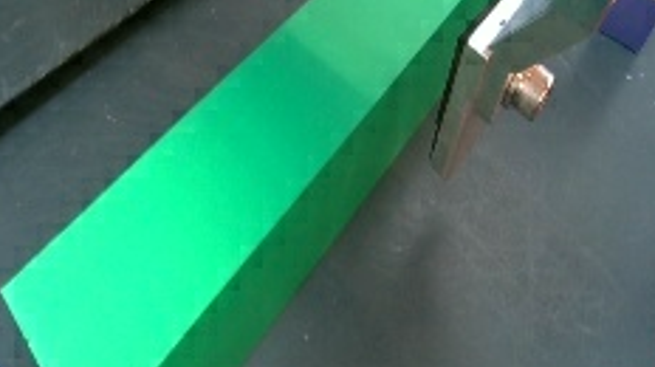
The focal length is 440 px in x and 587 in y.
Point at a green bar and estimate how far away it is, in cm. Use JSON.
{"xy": [139, 314], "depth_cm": 9.4}
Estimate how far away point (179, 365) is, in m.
0.096
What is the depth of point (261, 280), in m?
0.112
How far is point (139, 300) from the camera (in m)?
0.096
